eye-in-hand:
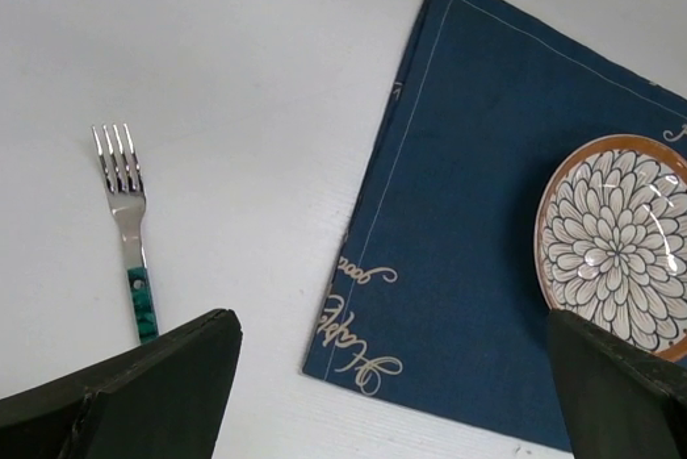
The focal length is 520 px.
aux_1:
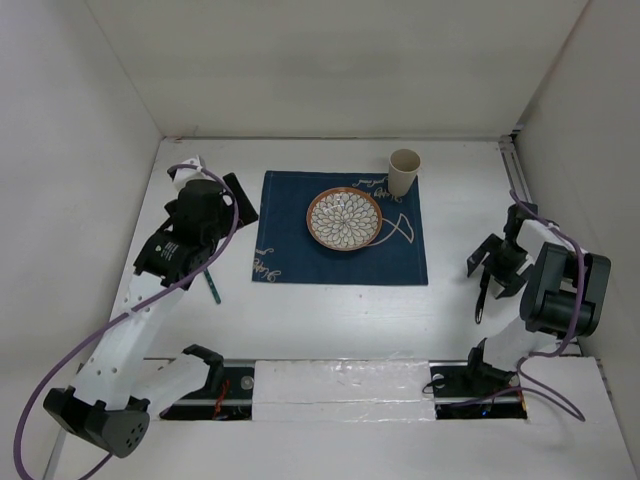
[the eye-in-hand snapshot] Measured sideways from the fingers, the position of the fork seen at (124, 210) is 19.5 cm to the left.
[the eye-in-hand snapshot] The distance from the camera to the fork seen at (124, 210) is 35.7 cm.
